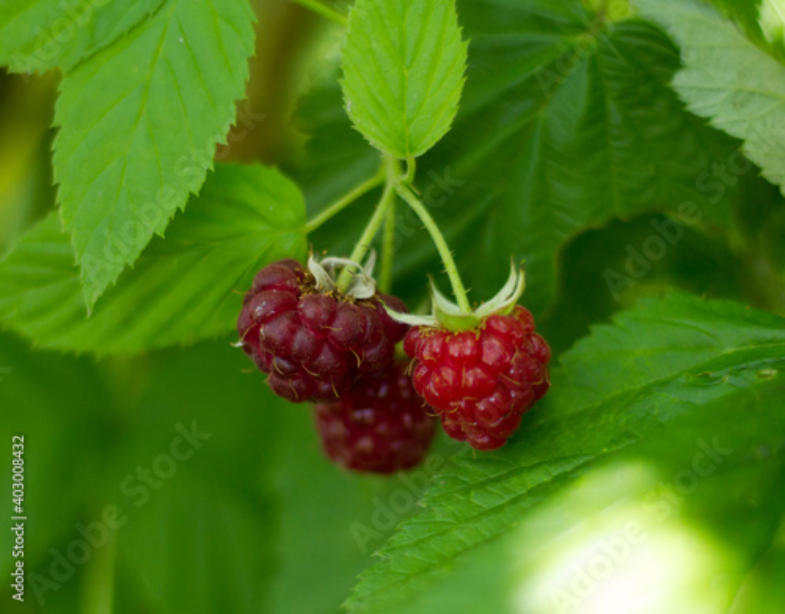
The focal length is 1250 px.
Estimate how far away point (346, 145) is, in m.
0.174
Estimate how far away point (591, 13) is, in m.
0.164
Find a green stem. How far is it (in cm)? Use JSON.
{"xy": [440, 245], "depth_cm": 14.0}
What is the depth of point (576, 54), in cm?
16.6
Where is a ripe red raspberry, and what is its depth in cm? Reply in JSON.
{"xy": [314, 333], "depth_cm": 14.1}
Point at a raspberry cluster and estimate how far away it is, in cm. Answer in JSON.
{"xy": [369, 376], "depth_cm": 14.8}
